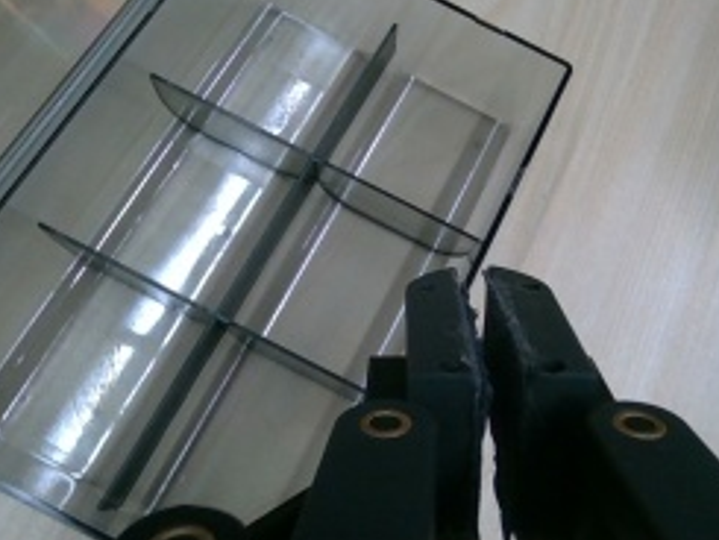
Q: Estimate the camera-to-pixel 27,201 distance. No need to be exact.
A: 8 inches
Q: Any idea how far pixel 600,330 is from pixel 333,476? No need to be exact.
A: 7 inches
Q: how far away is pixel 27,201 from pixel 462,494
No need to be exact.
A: 6 inches
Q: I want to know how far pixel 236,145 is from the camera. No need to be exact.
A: 9 inches
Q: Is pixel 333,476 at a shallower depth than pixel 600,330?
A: yes
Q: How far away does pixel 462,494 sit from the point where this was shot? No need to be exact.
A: 3 inches
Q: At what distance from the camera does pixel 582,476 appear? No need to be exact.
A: 3 inches
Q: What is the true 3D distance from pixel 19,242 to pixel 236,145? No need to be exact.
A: 3 inches
